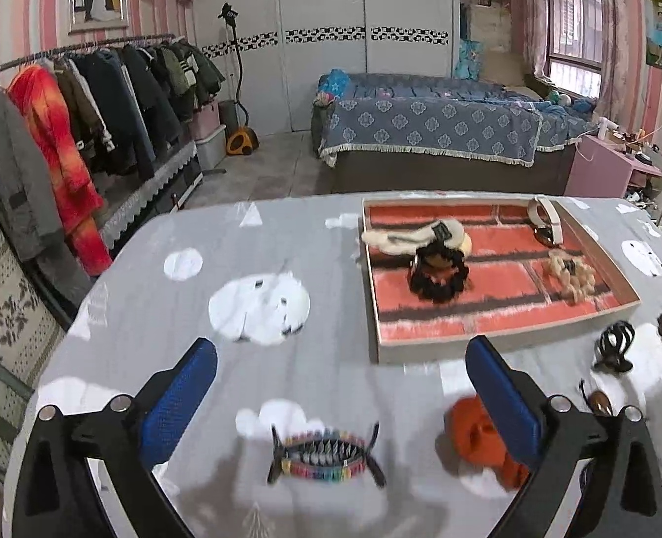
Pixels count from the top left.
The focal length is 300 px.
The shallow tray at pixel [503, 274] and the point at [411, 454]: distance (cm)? 23.4 cm
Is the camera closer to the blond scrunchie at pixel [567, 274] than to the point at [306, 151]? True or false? true
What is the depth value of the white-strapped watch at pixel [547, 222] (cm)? 36.0 cm
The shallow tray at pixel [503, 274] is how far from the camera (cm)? 31.8 cm
